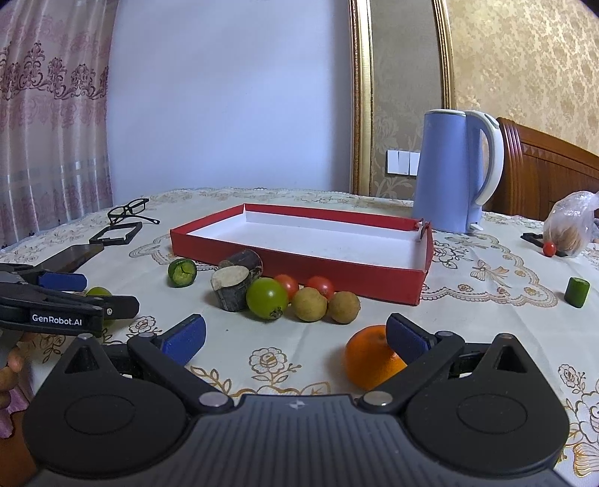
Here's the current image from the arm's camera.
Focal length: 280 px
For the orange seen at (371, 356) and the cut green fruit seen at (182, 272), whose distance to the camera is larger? the cut green fruit
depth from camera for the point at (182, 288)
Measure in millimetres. 273 mm
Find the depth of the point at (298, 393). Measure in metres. 0.152 m
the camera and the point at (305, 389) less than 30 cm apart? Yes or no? yes
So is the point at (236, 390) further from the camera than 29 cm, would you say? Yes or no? no
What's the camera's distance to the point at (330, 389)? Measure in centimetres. 15.6 cm
